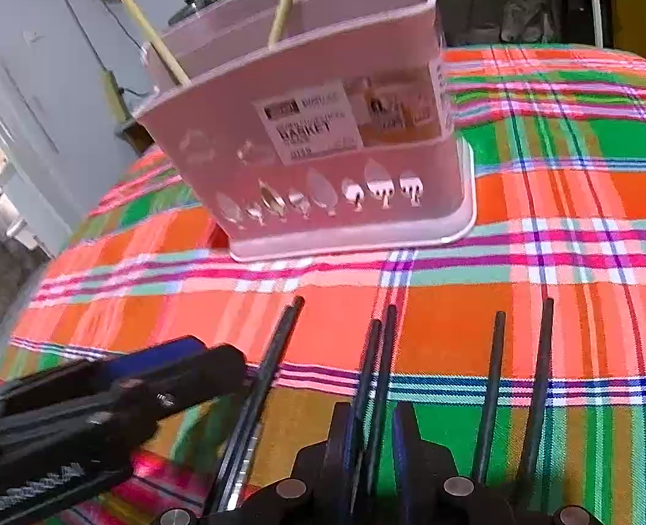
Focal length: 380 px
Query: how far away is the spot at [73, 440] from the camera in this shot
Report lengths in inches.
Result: 2.8 in
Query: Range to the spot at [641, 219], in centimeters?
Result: 13.2 cm
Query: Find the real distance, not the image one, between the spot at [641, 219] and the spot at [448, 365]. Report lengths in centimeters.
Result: 12.2 cm
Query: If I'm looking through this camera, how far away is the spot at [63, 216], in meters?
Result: 1.218 m
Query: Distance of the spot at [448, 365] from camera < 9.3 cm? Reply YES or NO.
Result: NO
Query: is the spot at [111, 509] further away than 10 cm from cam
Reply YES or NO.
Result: YES
